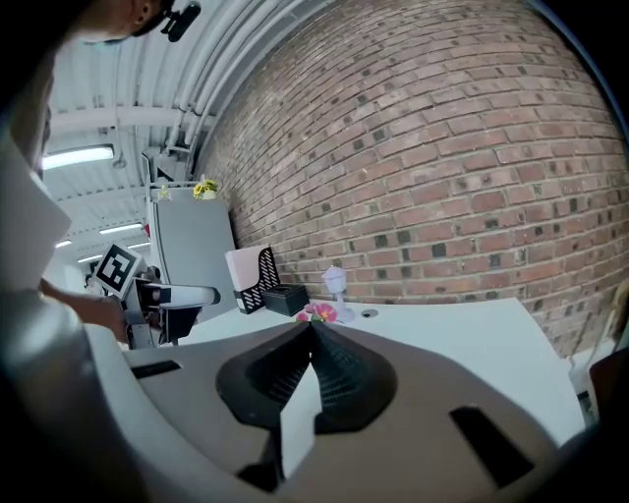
Operator: How far is the flowers located at column 315, row 312 from me, looking through this camera? In m, please. Roughly is fine.
Robot: Its depth is about 0.31 m.
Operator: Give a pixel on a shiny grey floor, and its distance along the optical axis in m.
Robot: This photo doesn't show any shiny grey floor.
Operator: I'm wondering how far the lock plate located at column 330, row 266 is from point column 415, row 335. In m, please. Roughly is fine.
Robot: No lock plate in view, so I can't say.
